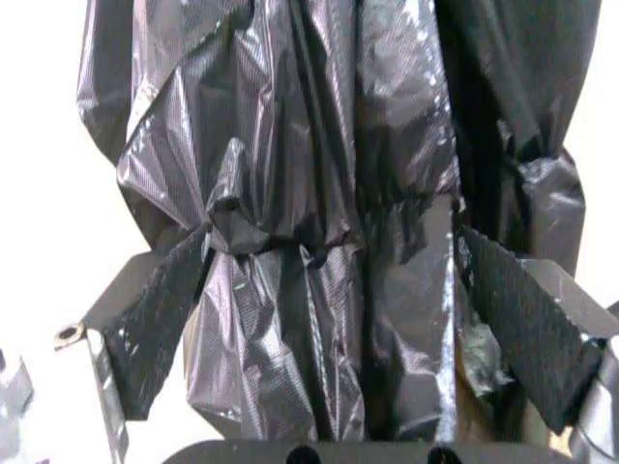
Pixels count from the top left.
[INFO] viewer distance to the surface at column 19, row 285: 23.3 centimetres
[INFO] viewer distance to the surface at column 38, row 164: 20.4 centimetres
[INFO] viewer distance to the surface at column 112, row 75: 15.9 centimetres
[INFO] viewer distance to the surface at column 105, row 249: 24.1 centimetres
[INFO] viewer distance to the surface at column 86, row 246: 23.6 centimetres
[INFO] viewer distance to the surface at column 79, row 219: 22.6 centimetres
